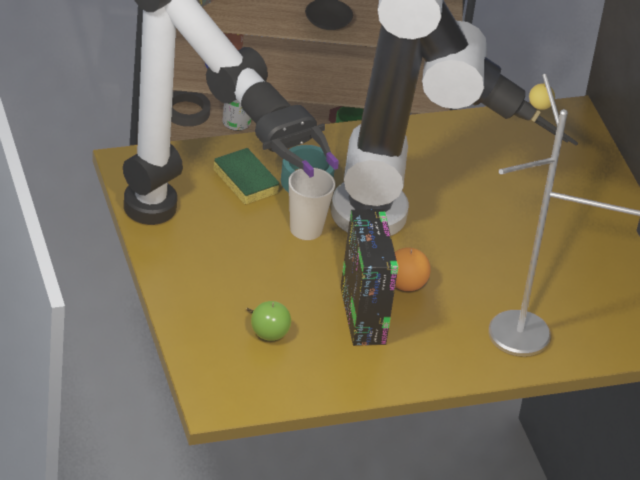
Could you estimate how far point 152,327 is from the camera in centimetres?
452.5

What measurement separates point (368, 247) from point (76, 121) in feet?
6.637

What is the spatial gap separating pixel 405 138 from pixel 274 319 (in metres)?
0.465

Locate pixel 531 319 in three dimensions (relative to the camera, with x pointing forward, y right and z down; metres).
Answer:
(4.600, 0.369, 0.139)

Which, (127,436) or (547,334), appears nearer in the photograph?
(547,334)

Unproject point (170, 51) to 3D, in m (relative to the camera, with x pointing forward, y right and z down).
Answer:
(4.490, -0.255, -0.321)

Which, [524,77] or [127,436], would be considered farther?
[524,77]

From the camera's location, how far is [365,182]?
466.4cm

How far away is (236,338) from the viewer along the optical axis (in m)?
4.514

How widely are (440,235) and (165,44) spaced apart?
649mm

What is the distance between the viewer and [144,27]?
4463mm

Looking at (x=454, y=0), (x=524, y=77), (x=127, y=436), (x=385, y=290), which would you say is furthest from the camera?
(x=524, y=77)

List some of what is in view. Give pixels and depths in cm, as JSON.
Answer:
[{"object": "ball", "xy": [540, 97], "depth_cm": 431.5}, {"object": "sponge", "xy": [246, 175], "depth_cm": 479.7}]

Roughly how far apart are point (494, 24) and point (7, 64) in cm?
126.2

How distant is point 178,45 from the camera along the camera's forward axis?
6013 mm

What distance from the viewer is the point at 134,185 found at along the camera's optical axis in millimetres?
4673

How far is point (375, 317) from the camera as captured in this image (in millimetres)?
4488

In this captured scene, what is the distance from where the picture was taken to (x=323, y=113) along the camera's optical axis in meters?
6.157
